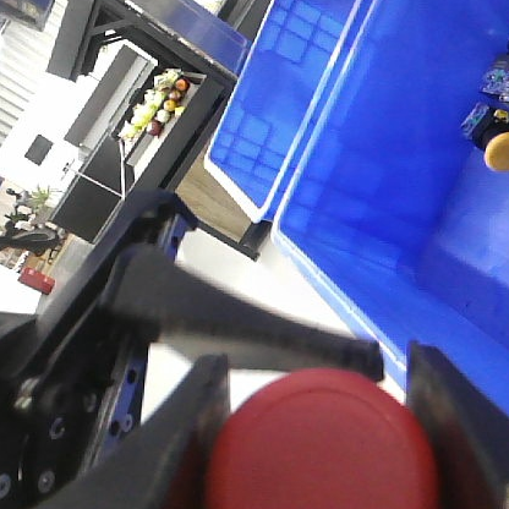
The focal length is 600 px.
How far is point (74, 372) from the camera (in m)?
0.167
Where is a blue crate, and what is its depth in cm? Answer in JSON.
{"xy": [433, 247], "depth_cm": 60.3}
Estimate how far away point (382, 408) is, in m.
0.091
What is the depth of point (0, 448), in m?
0.150
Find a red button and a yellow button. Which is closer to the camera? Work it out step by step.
Red button: pixel (323, 468), depth ≈ 8.7 cm
Yellow button: pixel (505, 149), depth ≈ 52.7 cm
Compare the depths: 8.7 < 52.7
Closer to the camera: red button
